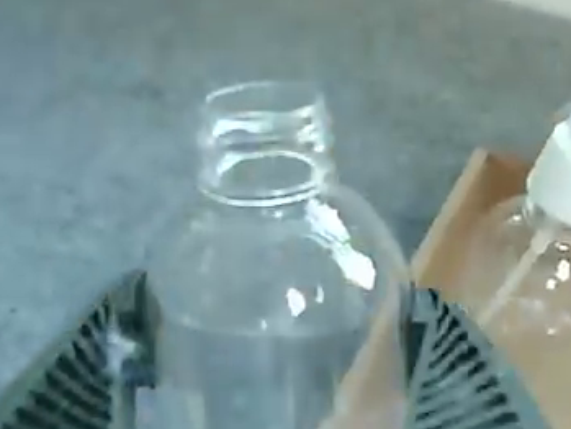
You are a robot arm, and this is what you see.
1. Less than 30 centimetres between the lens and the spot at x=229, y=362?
Yes.
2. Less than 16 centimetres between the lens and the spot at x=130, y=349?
Yes.
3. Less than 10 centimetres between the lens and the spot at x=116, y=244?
No.
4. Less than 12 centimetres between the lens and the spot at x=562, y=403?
No.
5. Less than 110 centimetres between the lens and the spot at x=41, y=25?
Yes.
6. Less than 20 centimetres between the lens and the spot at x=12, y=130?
No.
